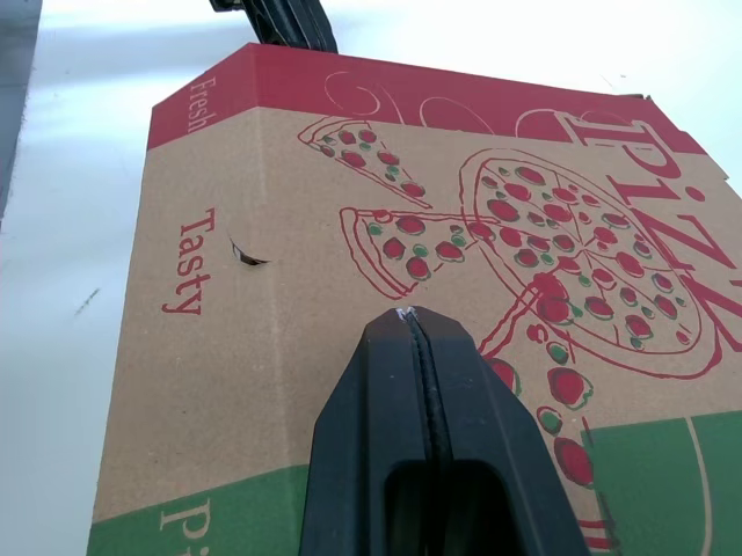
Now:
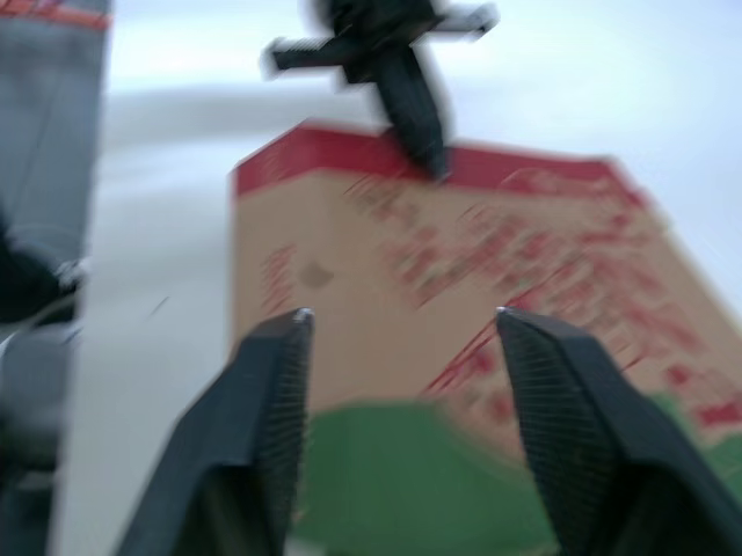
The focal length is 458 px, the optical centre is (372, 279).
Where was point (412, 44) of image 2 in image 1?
out of view
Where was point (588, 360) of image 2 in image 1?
on the gripper
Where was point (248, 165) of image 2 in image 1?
[170, 111]
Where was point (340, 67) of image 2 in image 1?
out of view
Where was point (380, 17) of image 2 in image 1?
out of view
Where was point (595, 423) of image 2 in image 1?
on the gripper
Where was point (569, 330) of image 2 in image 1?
on the gripper
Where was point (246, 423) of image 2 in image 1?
on the gripper
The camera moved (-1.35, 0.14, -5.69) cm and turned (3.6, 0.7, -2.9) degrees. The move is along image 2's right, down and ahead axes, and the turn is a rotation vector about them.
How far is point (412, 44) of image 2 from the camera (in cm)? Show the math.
In image 1: out of view, so can't triangulate
Depth ≈ 23.8 cm
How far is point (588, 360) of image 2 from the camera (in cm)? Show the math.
In image 1: it moves with the camera, so can't triangulate
Depth ≈ 6.9 cm
